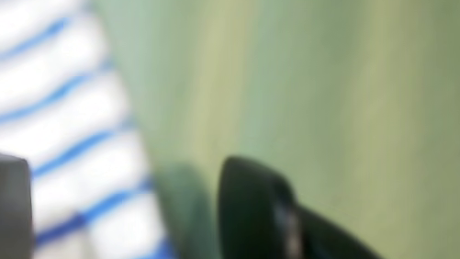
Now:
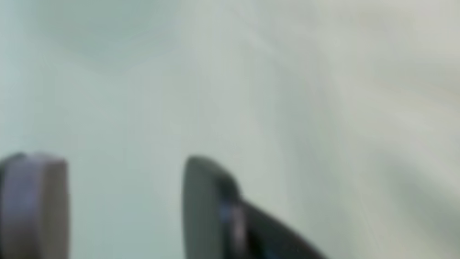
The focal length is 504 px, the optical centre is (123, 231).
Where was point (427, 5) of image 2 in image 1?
out of view
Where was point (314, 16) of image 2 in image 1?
out of view
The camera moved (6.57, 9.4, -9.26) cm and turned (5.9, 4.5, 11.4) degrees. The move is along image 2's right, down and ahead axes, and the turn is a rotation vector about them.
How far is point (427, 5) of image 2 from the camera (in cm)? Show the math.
Same point in image 1: out of view, so can't triangulate
Depth ≈ 21.0 cm
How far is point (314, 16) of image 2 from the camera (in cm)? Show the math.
Same point in image 1: out of view, so can't triangulate
Depth ≈ 21.1 cm
